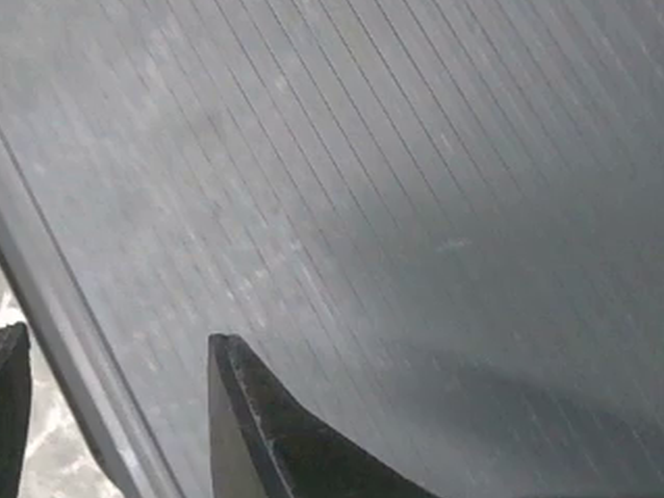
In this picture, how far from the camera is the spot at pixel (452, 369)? The distance between the lens and the spot at pixel (452, 369) is 7.7 in.
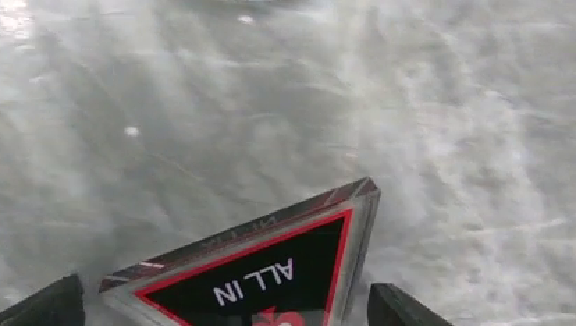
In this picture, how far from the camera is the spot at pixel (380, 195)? The distance between the lens and the spot at pixel (380, 195) is 5.9 in.
